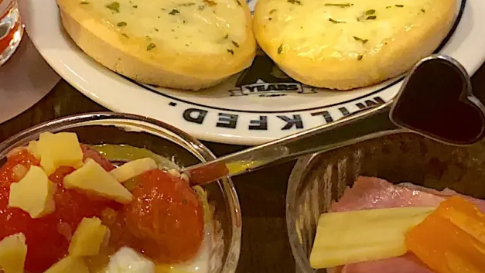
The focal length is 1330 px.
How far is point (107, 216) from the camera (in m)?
0.413
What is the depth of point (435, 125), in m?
0.432
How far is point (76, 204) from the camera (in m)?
0.411
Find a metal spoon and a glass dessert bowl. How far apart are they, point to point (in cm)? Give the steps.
Metal spoon: pixel (411, 110), depth ≈ 42.9 cm
Glass dessert bowl: pixel (89, 264), depth ≈ 40.5 cm
Offset across the image ≈ 11.0 cm
Depth offset = 42.9 − 40.5 = 2.4 cm
Distance = √(offset across the image² + depth offset²) = √(11.0² + 2.4²) = 11.3 cm
